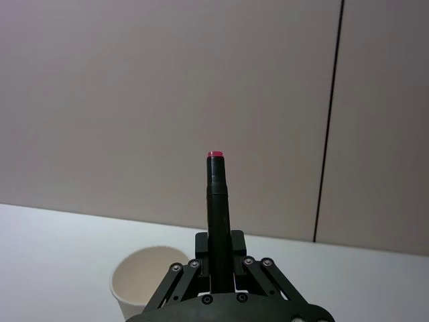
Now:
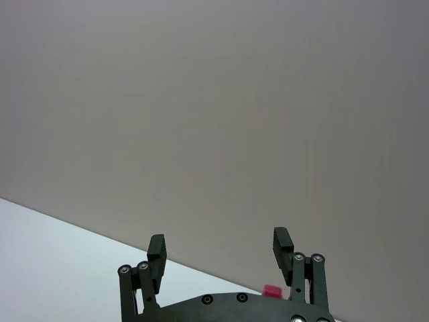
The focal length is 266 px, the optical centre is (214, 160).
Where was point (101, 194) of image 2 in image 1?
[42, 180]
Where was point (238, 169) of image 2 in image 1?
[148, 142]
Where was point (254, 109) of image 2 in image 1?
[150, 97]
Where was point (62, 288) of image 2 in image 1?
[25, 257]
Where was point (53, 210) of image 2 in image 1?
[0, 203]
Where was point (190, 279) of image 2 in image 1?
[129, 230]
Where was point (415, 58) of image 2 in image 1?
[246, 52]
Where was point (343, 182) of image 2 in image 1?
[220, 141]
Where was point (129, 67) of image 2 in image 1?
[43, 71]
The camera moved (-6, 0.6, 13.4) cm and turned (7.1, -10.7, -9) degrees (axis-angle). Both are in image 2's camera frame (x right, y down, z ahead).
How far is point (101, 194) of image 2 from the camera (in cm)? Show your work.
In image 1: (42, 180)
Lens distortion: small
Corrected for the turn = (42, 180) rotated by (-7.1, 10.7, 9) degrees = (101, 189)
Shift in y = 189 - 194 = -5 px, too small to triangulate
Depth ≈ 48.3 cm
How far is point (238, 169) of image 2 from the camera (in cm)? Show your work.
In image 1: (148, 142)
Lens distortion: small
Corrected for the turn = (148, 142) rotated by (-7.1, 10.7, 9) degrees = (200, 169)
Shift in x = 200 - 238 = -38 px
Pixels from centre = 200 - 214 = -14 px
Depth = (focal length · move right - pixels from centre · move ahead) / shift = (266 · (-6) - (-14) · 13.4) / (-38) = (-1596 - (-187.6)) / (-38) = -1408.4 / (-38) = 37.1 cm
